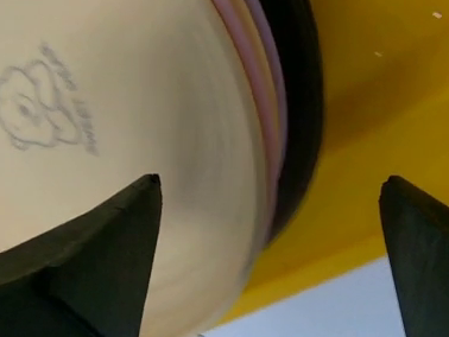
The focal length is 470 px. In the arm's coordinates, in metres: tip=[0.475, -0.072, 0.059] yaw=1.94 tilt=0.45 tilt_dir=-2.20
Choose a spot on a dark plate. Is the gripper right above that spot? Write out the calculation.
Dark plate: pixel (289, 27)
Spot straight below the gripper: (270, 183)
Error right in the image ≈ 0.000 m
Error up in the image ≈ 0.043 m
Image right, in the arm's axes = (cos(yaw), sin(yaw)) = (cos(1.94), sin(1.94)) = (-0.361, 0.933)
Image up, in the arm's axes = (-sin(yaw), cos(yaw)) = (-0.933, -0.361)
Move = error right * image right + error up * image up = 0.000 * (-0.361, 0.933) + 0.043 * (-0.933, -0.361) = (-0.040, -0.016) m
New position = tip + move = (0.475, -0.072) + (-0.040, -0.016) = (0.435, -0.088) m
Length of the move = sqrt((-0.040)^2 + (-0.016)^2) = 0.043 m
Lined up (within 0.02 m)? 0.043 >= 0.02, so no
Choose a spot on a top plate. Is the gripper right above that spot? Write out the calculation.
Top plate: pixel (35, 63)
Spot straight below the gripper: (270, 183)
Error right in the image ≈ -0.085 m
Error up in the image ≈ 0.030 m
Image right, in the arm's axes = (cos(yaw), sin(yaw)) = (cos(1.94), sin(1.94)) = (-0.361, 0.933)
Image up, in the arm's axes = (-sin(yaw), cos(yaw)) = (-0.933, -0.361)
Move = error right * image right + error up * image up = -0.085 * (-0.361, 0.933) + 0.030 * (-0.933, -0.361) = (0.003, -0.090) m
New position = tip + move = (0.475, -0.072) + (0.003, -0.090) = (0.478, -0.162) m
Length of the move = sqrt(0.003^2 + (-0.090)^2) = 0.090 m
Lined up (within 0.02 m)? 0.090 >= 0.02, so no
